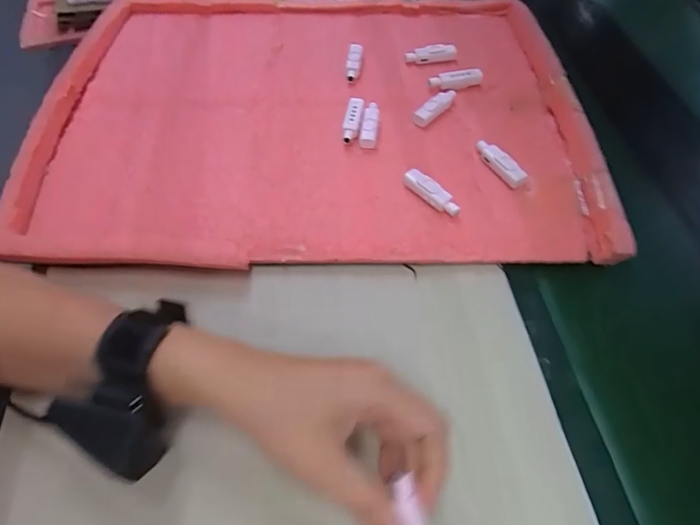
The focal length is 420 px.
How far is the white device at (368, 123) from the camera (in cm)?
40.9
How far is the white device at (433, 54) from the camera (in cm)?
46.9
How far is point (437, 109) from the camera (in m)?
0.41
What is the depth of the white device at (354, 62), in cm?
46.0
